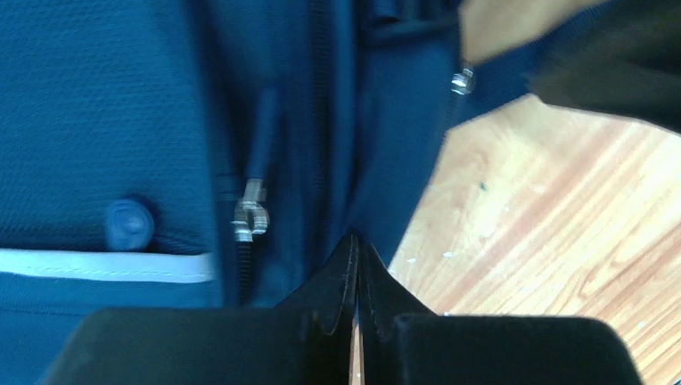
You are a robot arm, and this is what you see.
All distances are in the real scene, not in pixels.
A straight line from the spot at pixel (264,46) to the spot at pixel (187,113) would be 3.0 cm long.
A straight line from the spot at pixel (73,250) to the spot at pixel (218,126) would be 6.4 cm long.
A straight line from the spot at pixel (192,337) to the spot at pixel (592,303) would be 23.3 cm long.
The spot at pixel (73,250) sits 12.4 cm from the camera.
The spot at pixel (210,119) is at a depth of 10.9 cm.
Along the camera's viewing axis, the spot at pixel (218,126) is 11.0 cm out.
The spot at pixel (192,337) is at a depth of 3.4 cm.
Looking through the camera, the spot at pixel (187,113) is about 10.7 cm away.
